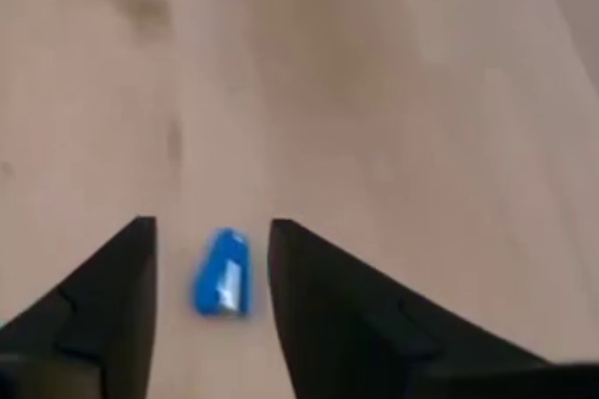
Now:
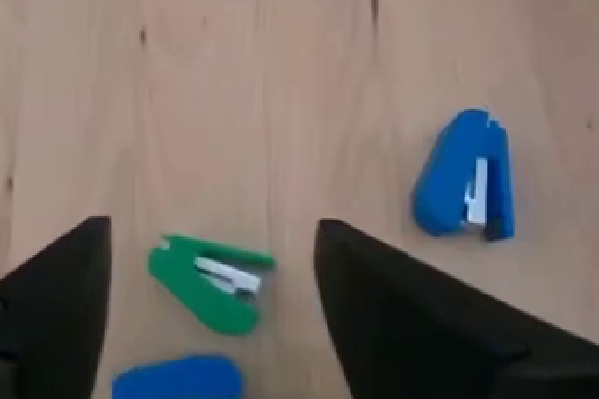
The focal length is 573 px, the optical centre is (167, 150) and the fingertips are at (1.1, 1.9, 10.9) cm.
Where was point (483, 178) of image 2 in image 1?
[237, 277]
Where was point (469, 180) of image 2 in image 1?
[222, 277]
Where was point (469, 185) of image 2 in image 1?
[222, 280]
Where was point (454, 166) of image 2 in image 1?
[216, 267]
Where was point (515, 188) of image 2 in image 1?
[254, 284]
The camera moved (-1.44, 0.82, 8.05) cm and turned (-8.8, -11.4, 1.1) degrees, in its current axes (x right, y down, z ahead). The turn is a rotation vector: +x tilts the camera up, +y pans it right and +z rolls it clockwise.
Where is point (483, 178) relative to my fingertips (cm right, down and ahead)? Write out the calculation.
Match in image 1: (237, 277)
Lens distortion: small
With the camera's turn undone = (237, 277) rotated by (8.8, 11.4, -1.1) degrees = (356, 188)
Shift in x = 356 - 483 = -127 px
Pixels from centre = 356 - 167 = 189 px
Depth = (focal length × move right - pixels from centre × move ahead) / shift = (573 × (-1.44) - 189 × 8.05) / (-127) = (-825.12 - 1521.45) / (-127) = -2346.57 / (-127) = 18.5 cm
Right of the camera ≈ 10.4 cm
Down from the camera ≈ 0.9 cm
Offset = (right, down, depth) - fingertips = (10.4, 0.9, 18.5) - (1.1, 1.9, 10.9) = (9.3, -1.0, 7.6) cm
If I closed now, would that point be between the fingertips? no
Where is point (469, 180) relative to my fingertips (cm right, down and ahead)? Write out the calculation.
Match in image 1: (222, 277)
Lens distortion: small
With the camera's turn undone = (222, 277) rotated by (8.8, 11.4, -1.1) degrees = (340, 188)
Shift in x = 340 - 469 = -129 px
Pixels from centre = 340 - 167 = 173 px
Depth = (focal length × move right - pixels from centre × move ahead) / shift = (573 × (-1.44) - 173 × 8.05) / (-129) = (-825.12 - 1392.65) / (-129) = -2217.77 / (-129) = 17.2 cm
Right of the camera = (x - centre x) × depth / focal length = (469 - 167) × 17.2 / 573 = 9.1 cm
Down from the camera = (y - centre y) × depth / focal length = (180 - 150) × 17.2 / 573 = 0.9 cm
Offset = (right, down, depth) - fingertips = (9.1, 0.9, 17.2) - (1.1, 1.9, 10.9) = (8.0, -1.0, 6.3) cm
If I closed now, would that point be between the fingertips? no
